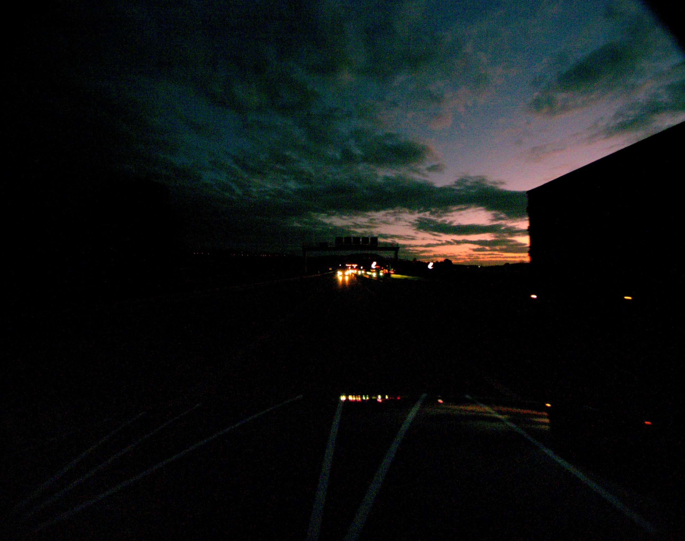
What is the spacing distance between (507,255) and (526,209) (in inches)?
66.3

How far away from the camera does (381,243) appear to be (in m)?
52.1

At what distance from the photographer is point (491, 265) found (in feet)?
31.5

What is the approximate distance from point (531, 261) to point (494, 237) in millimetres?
2000

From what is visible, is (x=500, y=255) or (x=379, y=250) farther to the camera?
(x=379, y=250)

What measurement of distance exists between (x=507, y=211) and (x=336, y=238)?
45.4m

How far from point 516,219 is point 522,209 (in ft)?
1.25

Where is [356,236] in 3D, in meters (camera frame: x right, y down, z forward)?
(2.89, -8.26, 53.37)

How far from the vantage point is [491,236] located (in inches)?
375

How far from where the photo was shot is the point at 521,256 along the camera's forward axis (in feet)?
26.1

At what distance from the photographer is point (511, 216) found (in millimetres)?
8381

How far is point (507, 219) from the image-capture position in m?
8.62

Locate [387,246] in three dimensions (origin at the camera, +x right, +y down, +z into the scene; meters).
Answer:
(9.40, -5.68, 52.14)

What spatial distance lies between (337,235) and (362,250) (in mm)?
6319

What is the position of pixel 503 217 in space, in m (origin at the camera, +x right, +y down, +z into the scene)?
(5.82, -2.04, 8.75)

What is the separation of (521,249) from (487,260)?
184cm

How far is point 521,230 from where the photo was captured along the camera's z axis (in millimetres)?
7952

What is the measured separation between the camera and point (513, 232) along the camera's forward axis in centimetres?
833

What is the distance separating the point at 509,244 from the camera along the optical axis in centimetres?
851
